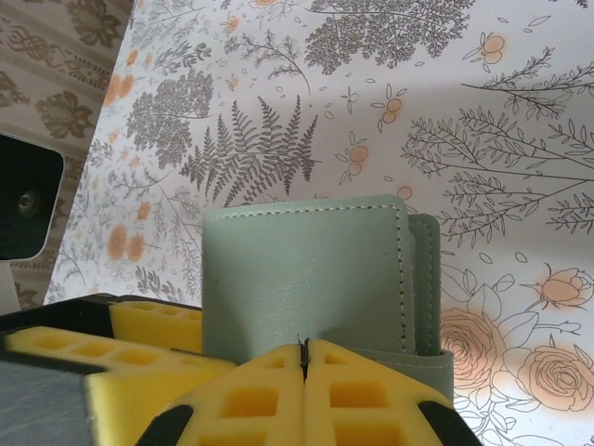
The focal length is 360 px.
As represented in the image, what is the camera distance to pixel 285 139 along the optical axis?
0.913ft

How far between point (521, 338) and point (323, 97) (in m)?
0.20

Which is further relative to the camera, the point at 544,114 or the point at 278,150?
the point at 278,150

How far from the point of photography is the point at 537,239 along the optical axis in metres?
0.17

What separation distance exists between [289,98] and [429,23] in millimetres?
110

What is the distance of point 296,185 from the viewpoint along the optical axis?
263mm

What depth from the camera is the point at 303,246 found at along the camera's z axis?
104mm

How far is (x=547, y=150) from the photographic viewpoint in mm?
175

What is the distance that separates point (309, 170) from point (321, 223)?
6.28 inches

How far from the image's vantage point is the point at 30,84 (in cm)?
47.7

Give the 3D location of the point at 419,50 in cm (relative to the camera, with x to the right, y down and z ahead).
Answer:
(7.5, -10.8, 22.5)

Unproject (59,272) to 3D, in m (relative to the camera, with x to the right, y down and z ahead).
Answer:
(-0.315, 0.066, 0.472)

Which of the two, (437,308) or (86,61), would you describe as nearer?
(437,308)

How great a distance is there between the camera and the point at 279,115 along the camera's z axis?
0.940 feet

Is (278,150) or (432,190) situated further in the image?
(278,150)

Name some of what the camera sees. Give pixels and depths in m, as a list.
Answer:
- wallet (297, 279): 0.104 m

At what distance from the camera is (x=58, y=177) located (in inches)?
5.46

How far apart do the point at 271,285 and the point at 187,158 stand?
0.28 metres
